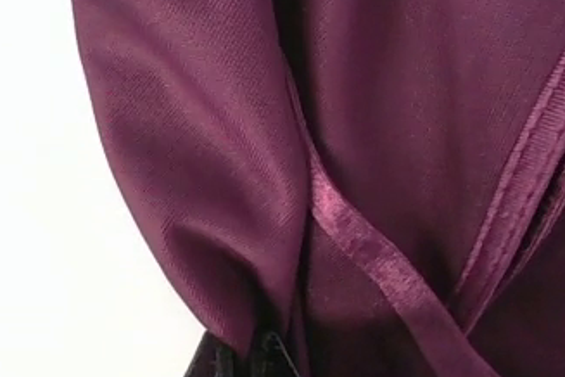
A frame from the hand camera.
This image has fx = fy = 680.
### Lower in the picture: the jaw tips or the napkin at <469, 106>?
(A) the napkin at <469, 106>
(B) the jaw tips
(B)

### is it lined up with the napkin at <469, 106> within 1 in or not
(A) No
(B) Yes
(A)

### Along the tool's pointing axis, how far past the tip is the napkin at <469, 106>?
1.7 cm

